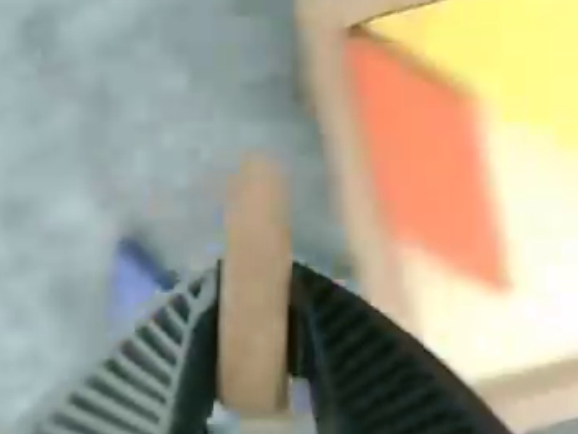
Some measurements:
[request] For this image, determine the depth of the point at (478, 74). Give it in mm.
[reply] Roughly 168 mm
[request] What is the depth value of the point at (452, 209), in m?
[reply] Roughly 0.178 m
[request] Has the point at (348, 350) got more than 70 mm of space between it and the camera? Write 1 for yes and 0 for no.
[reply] 1
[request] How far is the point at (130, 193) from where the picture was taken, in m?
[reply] Roughly 0.185 m
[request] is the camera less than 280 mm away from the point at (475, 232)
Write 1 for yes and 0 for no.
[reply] 1
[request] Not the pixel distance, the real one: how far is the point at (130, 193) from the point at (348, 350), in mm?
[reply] Roughly 96 mm
